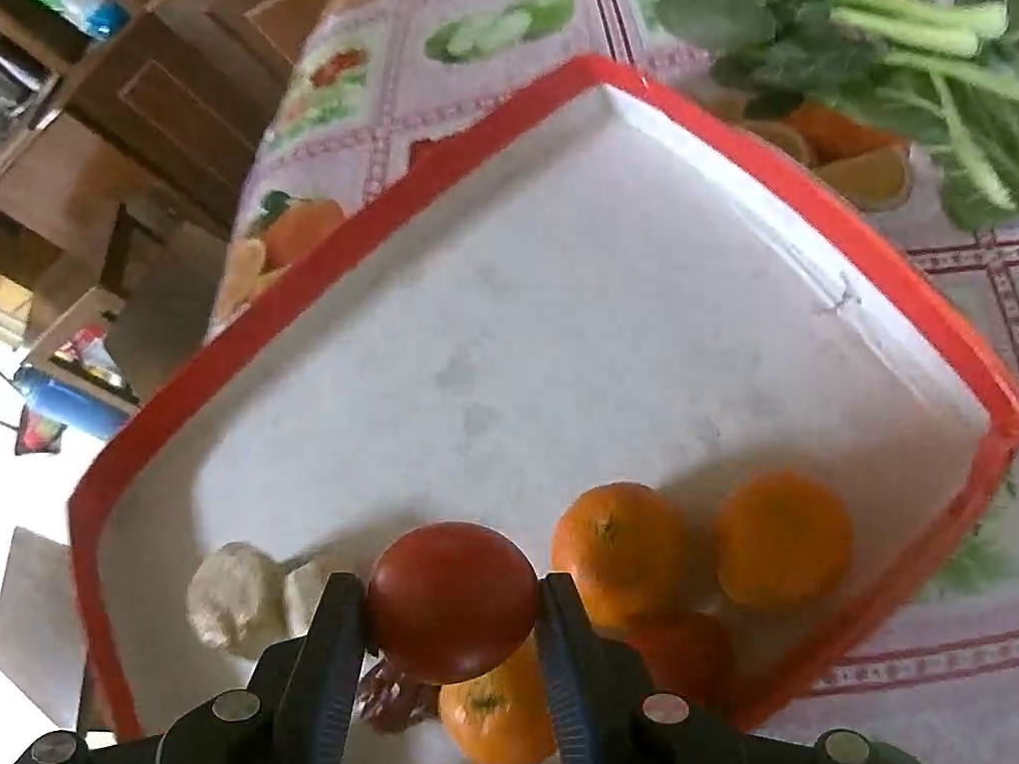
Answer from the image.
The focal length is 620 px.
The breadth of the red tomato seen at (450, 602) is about 0.031 m.
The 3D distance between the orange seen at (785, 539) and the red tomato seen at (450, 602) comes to 0.077 m.
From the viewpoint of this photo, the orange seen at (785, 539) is 0.121 m away.
